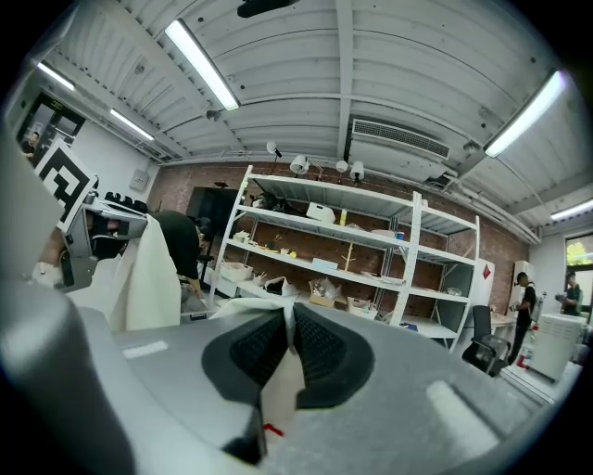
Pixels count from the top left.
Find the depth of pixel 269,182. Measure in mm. Looks like 1678 millimeters.
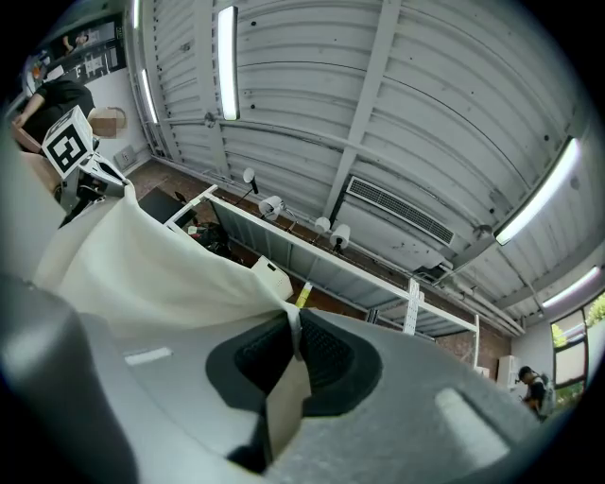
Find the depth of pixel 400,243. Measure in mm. Looks like 1355 millimeters.
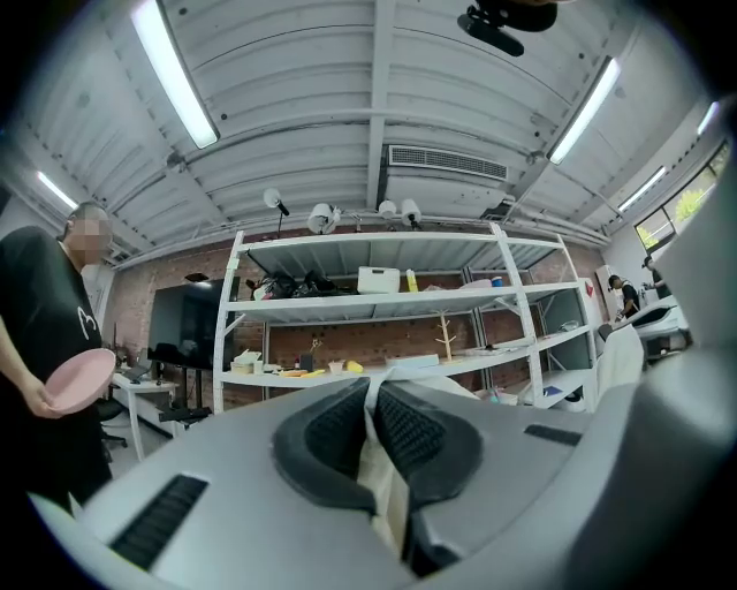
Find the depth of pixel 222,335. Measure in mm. Looks like 835 millimeters.
